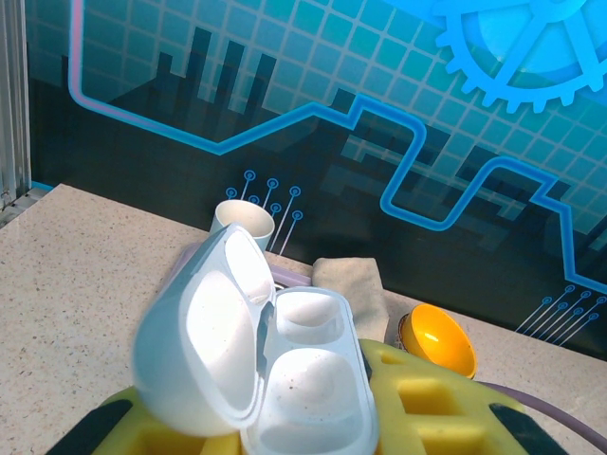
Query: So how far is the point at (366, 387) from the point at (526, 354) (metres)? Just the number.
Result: 0.762
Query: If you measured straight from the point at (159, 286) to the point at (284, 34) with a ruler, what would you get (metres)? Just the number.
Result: 0.363
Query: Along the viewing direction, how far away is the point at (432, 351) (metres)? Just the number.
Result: 0.533
